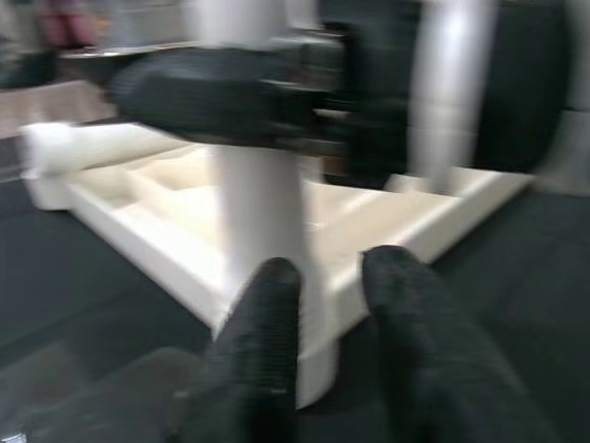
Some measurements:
### How much distance separates the camera from pixel x=73, y=281?
29.8 cm

### When you look at this photo, can you tell me which of the two, pixel x=418, y=294 or pixel x=54, y=171, is positioned farther away from the camera that took it?
pixel x=54, y=171

### Distance of pixel x=569, y=318 from the lens?
24.0 cm

### Is it more than 49 cm from the camera to pixel x=117, y=375?
no

### Between pixel x=104, y=137 and pixel x=119, y=297, which is further from where the shot was taken?
pixel x=104, y=137

### Give the 3D distance separating pixel x=418, y=294 and pixel x=104, y=137.
41.3 cm

### How distant is pixel x=54, y=171 from pixel x=569, y=318?
42.0 cm

